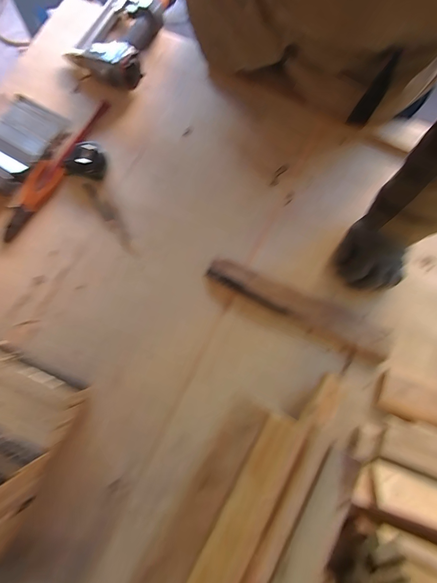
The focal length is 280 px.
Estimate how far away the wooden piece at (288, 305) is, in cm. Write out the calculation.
Edge pixels: (214, 260), (388, 352)
True size ≈ 35.2 cm
Apparent size = √((388 − 214)² + (352 − 260)²) = 197 px
Depth = focal length × true size / apparent size = 280 × 35.2 / 197 = 50.0 cm
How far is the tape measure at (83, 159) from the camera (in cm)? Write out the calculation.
Edge pixels: (64, 162), (107, 161)
True size ≈ 8.3 cm
Apparent size = √((107 − 64)² + (162 − 161)²) = 43 px
Depth = focal length × true size / apparent size = 280 × 8.3 / 43 = 54.0 cm
